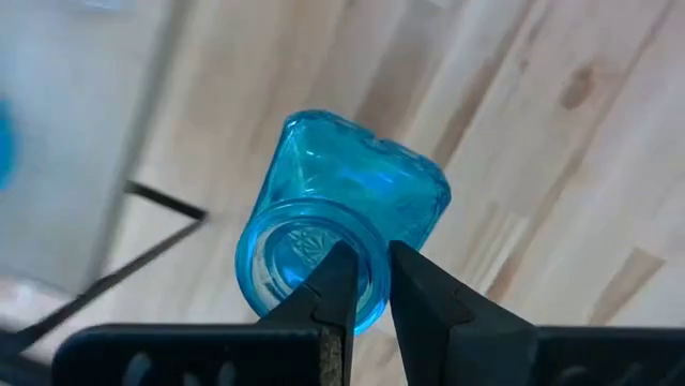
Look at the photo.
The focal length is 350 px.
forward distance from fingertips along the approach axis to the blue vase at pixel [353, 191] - 1.5 cm
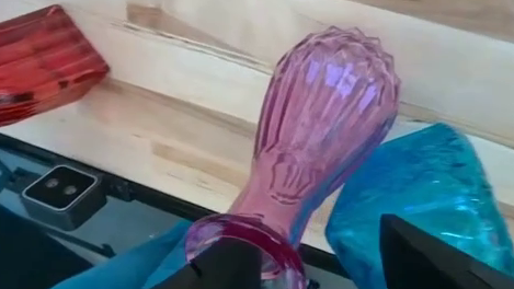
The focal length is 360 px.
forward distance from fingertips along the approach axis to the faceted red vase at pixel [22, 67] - 12.1 cm
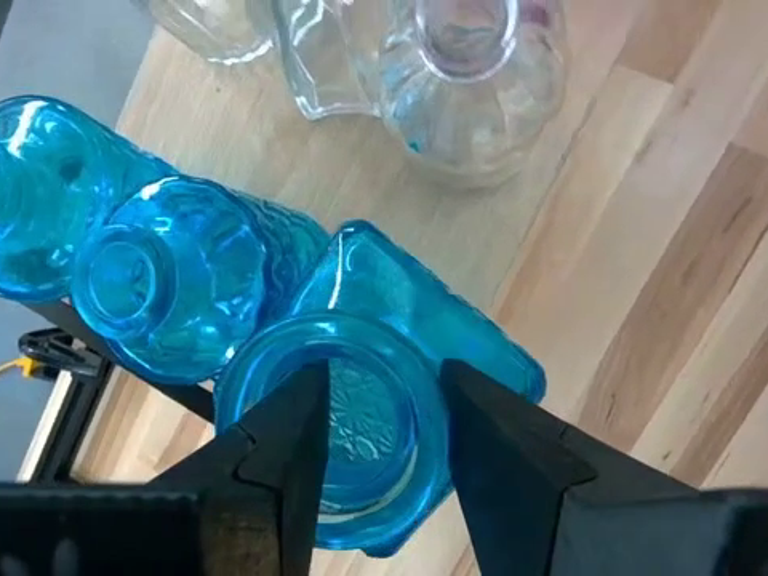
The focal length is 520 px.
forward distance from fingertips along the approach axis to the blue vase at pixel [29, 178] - 6.1 cm
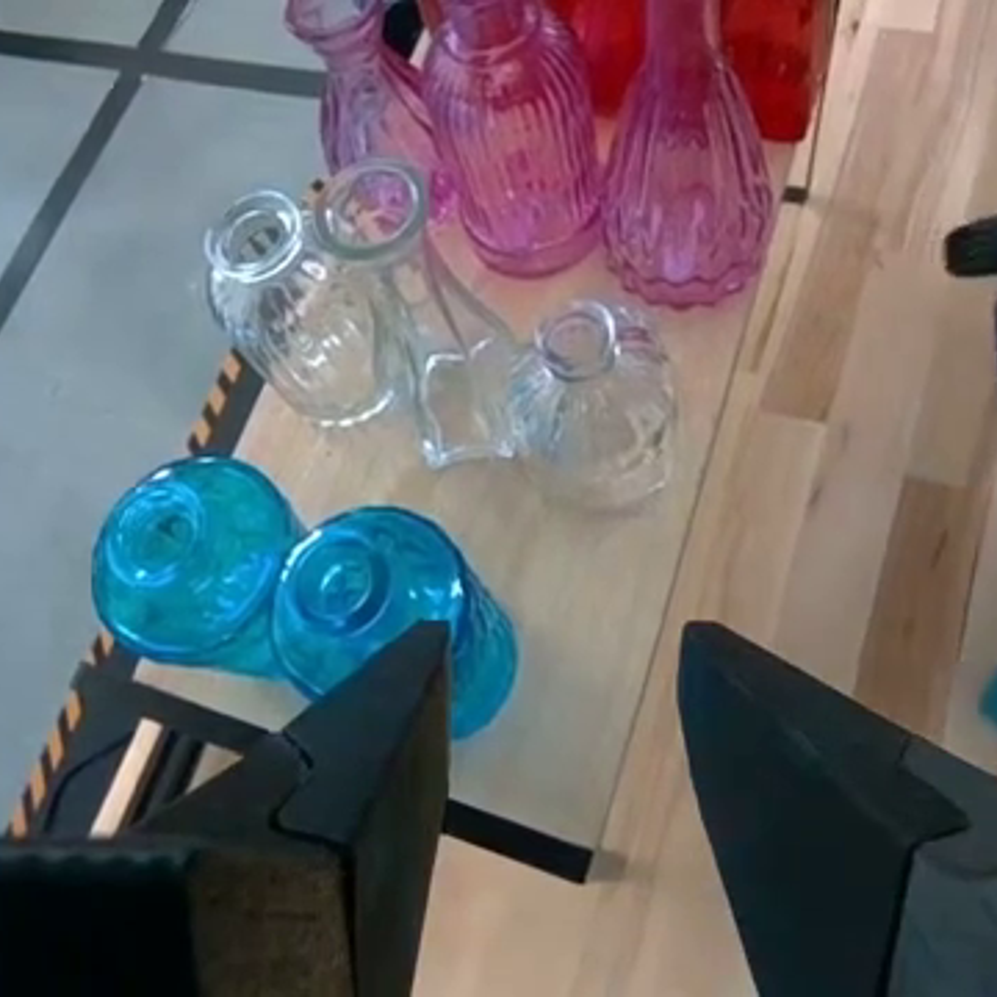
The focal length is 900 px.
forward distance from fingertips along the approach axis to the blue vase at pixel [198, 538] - 16.0 cm
